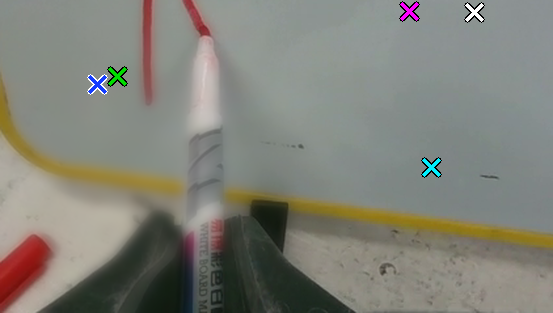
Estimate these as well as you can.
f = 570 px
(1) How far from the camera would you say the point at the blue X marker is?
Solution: 18.1 cm
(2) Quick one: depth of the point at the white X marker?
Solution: 15.8 cm
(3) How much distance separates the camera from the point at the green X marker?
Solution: 17.9 cm
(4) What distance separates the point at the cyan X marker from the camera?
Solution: 19.3 cm
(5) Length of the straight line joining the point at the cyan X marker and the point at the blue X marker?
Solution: 11.3 cm
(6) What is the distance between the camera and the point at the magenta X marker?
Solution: 15.9 cm
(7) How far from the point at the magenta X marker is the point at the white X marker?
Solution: 1.7 cm
